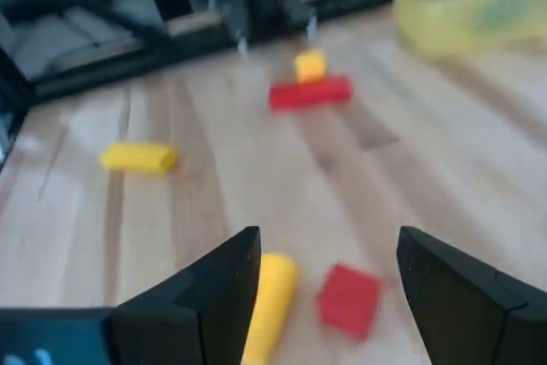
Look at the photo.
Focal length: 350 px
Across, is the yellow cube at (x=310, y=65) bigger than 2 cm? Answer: Yes
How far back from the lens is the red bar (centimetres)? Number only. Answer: 36.9
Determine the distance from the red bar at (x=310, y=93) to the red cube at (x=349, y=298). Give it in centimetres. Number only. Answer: 24.1
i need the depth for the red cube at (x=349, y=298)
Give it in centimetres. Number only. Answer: 19.0
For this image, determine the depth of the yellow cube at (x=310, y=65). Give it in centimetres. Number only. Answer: 38.2
